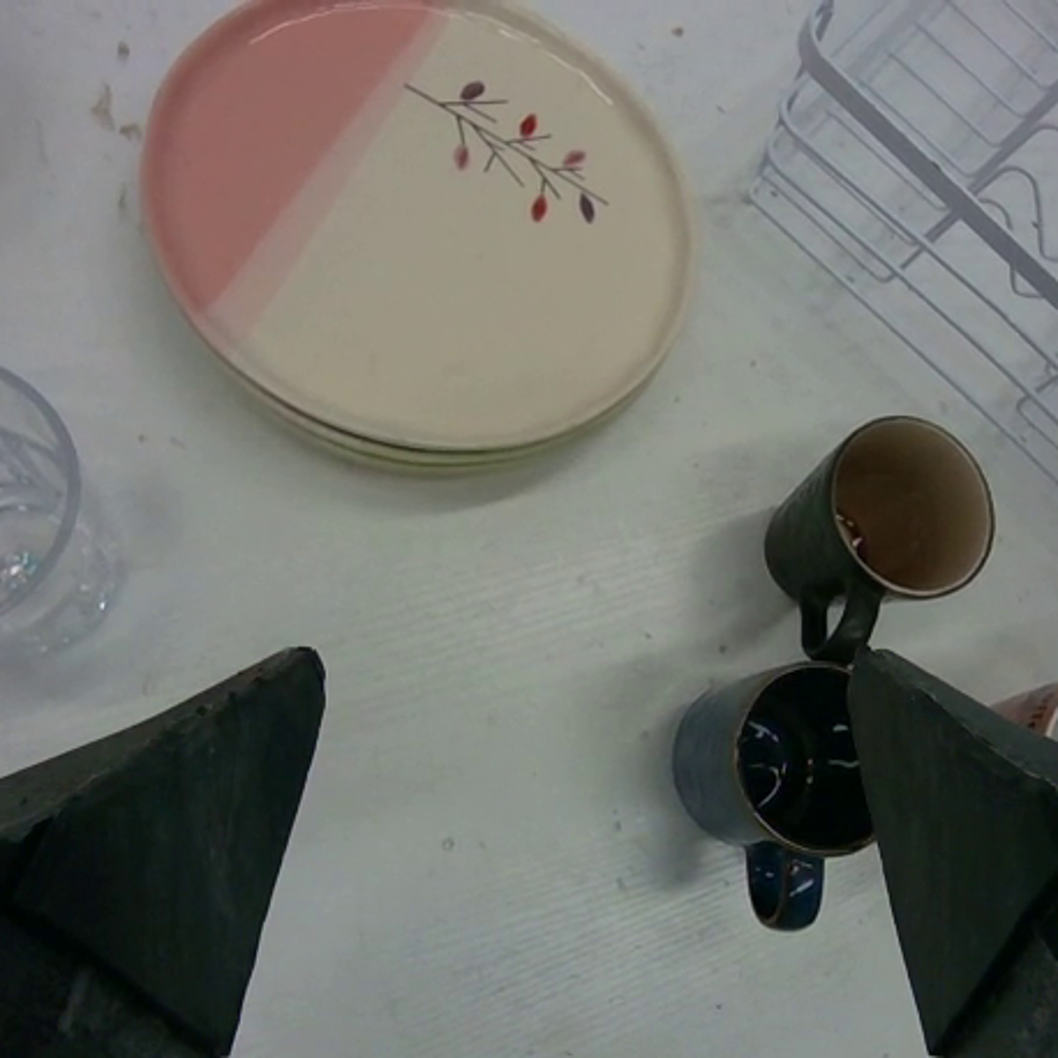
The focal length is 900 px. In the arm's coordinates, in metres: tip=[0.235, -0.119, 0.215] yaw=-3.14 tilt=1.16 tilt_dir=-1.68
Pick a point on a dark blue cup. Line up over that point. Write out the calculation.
Dark blue cup: pixel (781, 758)
Spot straight below the gripper: (455, 785)
Gap right in the image ≈ 0.118 m
Gap up in the image ≈ 0.011 m
Image right, in the arm's axes = (cos(yaw), sin(yaw)) = (cos(-3.14), sin(-3.14)) = (-1.000, -0.002)
Image up, in the arm's axes = (-sin(yaw), cos(yaw)) = (0.002, -1.000)
Move = gap right · image right + gap up · image up = 0.118 · (-1.000, -0.002) + 0.011 · (0.002, -1.000) = (-0.118, -0.011) m
Target = tip + move = (0.235, -0.119) + (-0.118, -0.011) = (0.117, -0.130) m
Length of the move = √((-0.118)² + (-0.011)²) = 0.119 m
Already lined up (within 0.02 m)? 0.119 ≥ 0.02, so no
